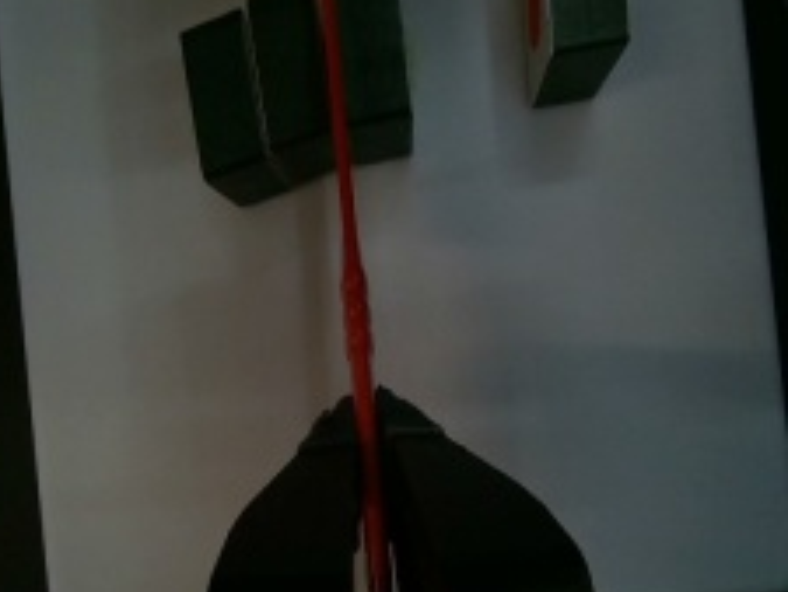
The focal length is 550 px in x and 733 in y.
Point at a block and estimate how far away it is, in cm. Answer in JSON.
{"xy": [218, 71], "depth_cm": 16.0}
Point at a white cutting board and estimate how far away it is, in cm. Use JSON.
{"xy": [579, 296], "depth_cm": 17.8}
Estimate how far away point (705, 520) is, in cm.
17.2
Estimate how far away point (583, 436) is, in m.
0.18
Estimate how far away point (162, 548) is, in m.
0.21
